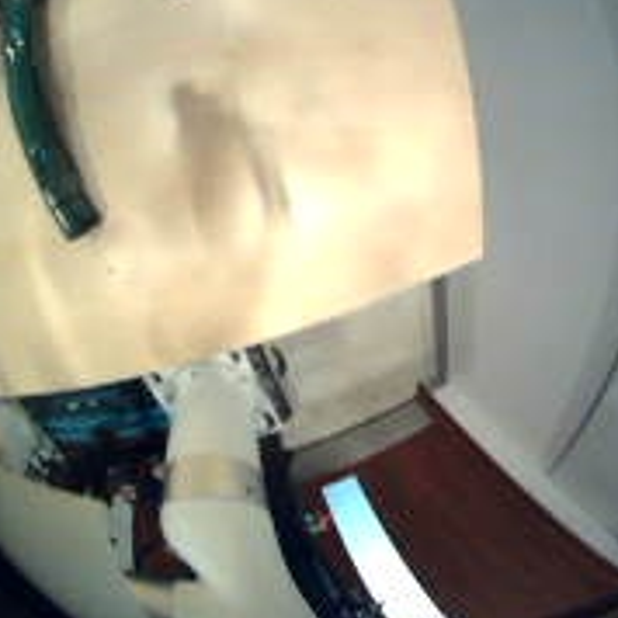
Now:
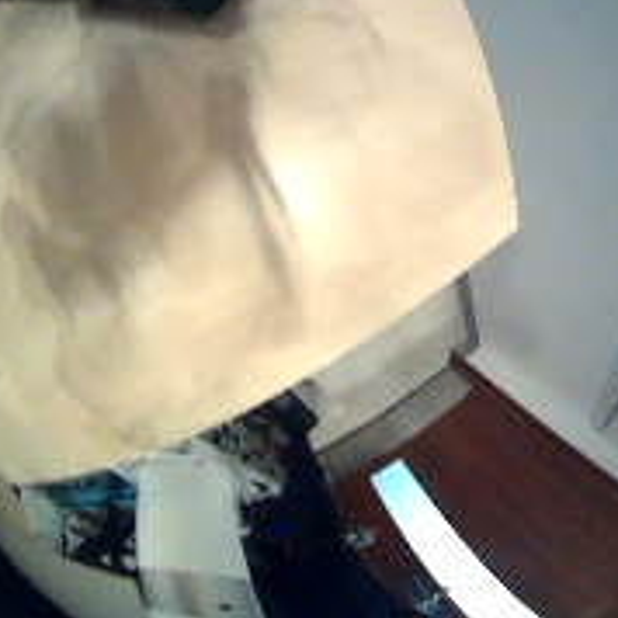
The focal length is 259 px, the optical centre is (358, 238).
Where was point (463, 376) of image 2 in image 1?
[427, 409]
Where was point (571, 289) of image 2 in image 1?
[533, 336]
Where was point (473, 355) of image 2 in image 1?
[439, 391]
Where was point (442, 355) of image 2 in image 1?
[411, 386]
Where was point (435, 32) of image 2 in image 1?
[451, 145]
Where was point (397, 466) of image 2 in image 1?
[350, 483]
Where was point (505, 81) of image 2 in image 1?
[503, 156]
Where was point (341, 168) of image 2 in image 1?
[394, 206]
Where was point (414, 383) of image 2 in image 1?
[382, 407]
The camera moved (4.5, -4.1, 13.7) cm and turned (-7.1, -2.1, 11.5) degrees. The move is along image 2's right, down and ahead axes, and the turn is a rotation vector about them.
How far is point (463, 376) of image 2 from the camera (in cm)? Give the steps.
In image 1: (427, 409)
Lens distortion: too large to triangulate
Estimated depth ≈ 129.4 cm
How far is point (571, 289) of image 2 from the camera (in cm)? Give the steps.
In image 1: (533, 336)
Lens distortion: too large to triangulate
Estimated depth ≈ 65.1 cm
